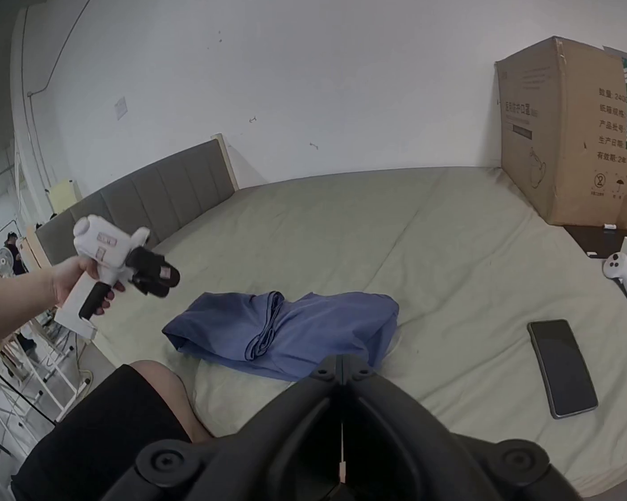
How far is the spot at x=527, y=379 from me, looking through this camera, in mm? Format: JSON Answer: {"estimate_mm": 217}
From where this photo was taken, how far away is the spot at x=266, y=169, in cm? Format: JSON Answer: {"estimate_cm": 143.0}
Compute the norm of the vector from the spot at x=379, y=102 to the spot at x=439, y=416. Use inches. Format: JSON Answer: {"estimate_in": 46.4}
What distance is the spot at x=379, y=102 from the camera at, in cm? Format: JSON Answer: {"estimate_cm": 100.5}
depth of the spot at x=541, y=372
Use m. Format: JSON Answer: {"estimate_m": 0.213}
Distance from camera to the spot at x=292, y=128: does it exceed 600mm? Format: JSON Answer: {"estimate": true}
